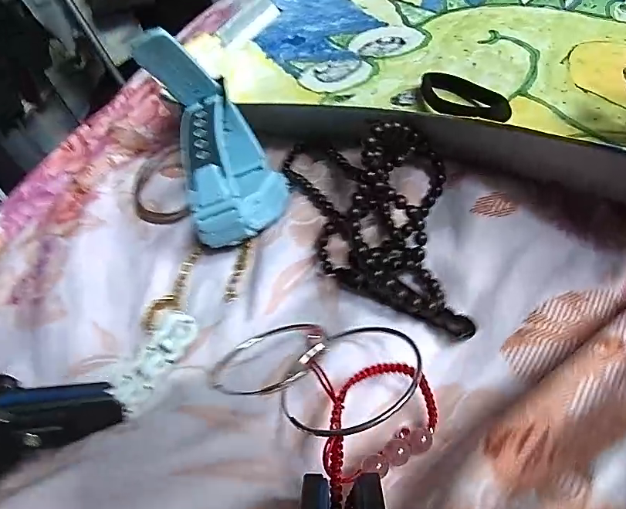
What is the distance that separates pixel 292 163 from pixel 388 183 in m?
0.068

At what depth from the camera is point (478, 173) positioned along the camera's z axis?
0.197m

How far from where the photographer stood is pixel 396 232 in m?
0.193

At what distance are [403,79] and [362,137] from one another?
0.065 m

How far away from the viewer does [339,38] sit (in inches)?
12.68

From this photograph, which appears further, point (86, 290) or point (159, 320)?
point (86, 290)

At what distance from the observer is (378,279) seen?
18.3 cm

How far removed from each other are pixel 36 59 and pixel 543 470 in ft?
3.733

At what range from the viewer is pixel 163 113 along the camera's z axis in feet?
1.318

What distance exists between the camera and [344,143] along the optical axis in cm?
23.6

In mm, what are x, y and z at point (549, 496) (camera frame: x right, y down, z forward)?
(53, 50, 84)

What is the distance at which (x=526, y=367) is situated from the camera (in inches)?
5.68

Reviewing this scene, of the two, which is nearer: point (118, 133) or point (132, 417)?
point (132, 417)

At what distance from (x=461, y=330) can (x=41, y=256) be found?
0.844 ft

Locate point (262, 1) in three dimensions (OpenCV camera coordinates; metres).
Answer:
(-0.043, -0.218, 0.360)

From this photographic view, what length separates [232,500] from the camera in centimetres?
11.9

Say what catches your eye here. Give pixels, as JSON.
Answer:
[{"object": "red string bracelet", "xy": [380, 398]}]

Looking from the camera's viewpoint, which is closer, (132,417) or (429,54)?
(132,417)
